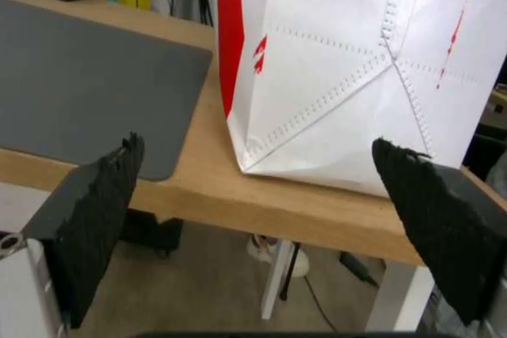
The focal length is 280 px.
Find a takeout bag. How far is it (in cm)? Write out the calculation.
Pixel: (355, 40)
Endpoints: (219, 65), (500, 65)
Apparent size = 500 - 219 = 281 px
True size ≈ 23.7 cm
Distance = focal length × true size / apparent size = 280 × 23.7 / 281 = 23.6 cm
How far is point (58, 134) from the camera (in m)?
0.236
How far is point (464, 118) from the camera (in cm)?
23.7
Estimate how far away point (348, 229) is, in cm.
23.0
